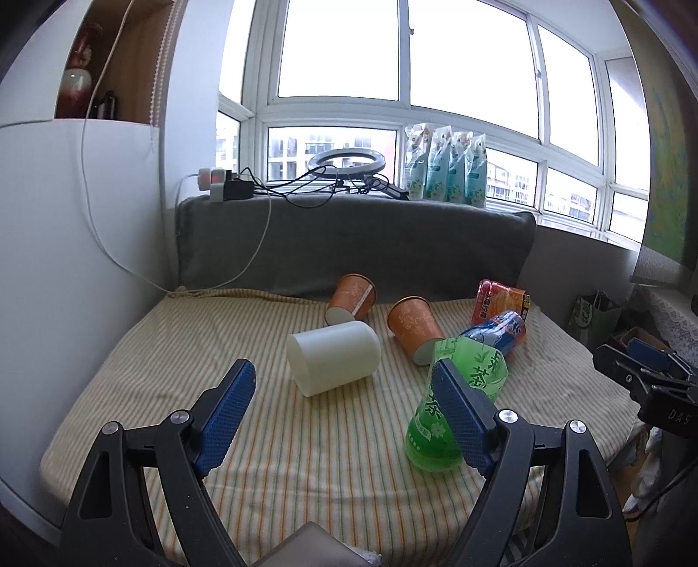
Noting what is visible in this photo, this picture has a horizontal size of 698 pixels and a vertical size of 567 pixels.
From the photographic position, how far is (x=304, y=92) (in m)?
1.027

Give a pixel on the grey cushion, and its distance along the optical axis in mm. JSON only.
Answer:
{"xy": [349, 244], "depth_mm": 534}

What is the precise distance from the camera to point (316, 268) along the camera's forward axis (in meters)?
0.547

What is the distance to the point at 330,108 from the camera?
1045 millimetres

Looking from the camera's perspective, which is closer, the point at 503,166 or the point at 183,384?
the point at 183,384

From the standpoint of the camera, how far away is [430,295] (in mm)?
582

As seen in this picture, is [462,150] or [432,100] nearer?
[462,150]

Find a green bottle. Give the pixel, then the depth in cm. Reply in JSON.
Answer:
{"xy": [430, 440], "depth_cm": 18.3}

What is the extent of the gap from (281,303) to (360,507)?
0.387 metres

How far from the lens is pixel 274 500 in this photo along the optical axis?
168mm

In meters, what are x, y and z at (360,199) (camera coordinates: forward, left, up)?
(0.510, -0.034, 0.181)

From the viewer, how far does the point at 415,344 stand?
0.332 meters

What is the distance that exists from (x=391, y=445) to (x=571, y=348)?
38.1cm

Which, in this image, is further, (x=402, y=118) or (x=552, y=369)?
(x=402, y=118)

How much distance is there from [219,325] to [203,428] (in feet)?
1.272

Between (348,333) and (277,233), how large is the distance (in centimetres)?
30.3

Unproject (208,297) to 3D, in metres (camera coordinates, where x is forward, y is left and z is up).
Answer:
(0.513, 0.284, -0.015)

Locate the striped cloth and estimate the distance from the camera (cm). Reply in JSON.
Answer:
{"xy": [305, 457], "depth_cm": 21.5}

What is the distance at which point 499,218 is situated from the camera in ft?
1.718

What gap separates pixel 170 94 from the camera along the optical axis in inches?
15.81

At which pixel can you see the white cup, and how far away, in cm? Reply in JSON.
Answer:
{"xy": [333, 358], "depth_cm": 27.6}
